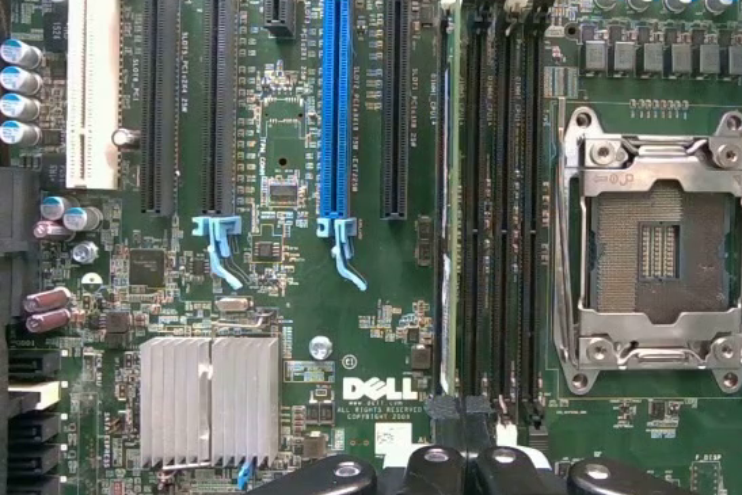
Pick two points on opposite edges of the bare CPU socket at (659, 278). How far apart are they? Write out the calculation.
Physical size ≈ 8.5 cm
Edge pixels: (659, 136), (659, 369)
Size in the image = 369 − 136 = 233 px
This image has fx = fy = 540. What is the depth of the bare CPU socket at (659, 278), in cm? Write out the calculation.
Depth = focal length × physical size / size in the image = 540 × 8.5 / 233 = 19.7 cm
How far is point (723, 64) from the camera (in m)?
0.19
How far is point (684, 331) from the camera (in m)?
0.19
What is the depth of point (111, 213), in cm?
18.9
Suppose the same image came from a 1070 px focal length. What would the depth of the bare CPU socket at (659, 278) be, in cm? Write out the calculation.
Depth = focal length × physical size / size in the image = 1070 × 8.5 / 233 = 39.0 cm
